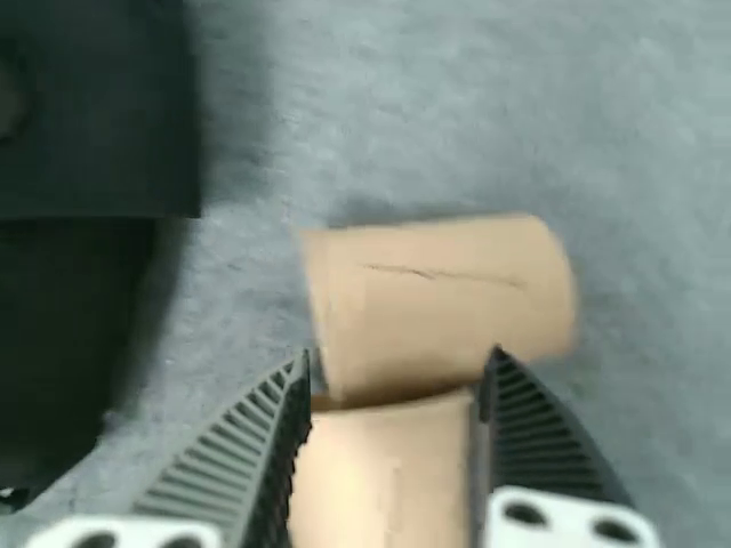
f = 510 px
> Tell me how far into the scene the paper cups @ [441, 304] sits, measured from the camera. Roughly is fine.
7in.
> Could you work out the distance between the paper cups @ [441, 304] and pixel [529, 78]? Roughly is fine.
6in.
> ok so pixel [719, 452] and pixel [251, 514], which one is further away from the camera in this shot
Pixel [719, 452].
> What distance separates pixel [224, 532] from the camera? Roughly is fine.
3in.
> depth of pixel [529, 78]
Roughly is fine.
10in.
> I'm trying to tell which is farther from the camera, pixel [59, 137] or pixel [271, 249].
Pixel [271, 249].
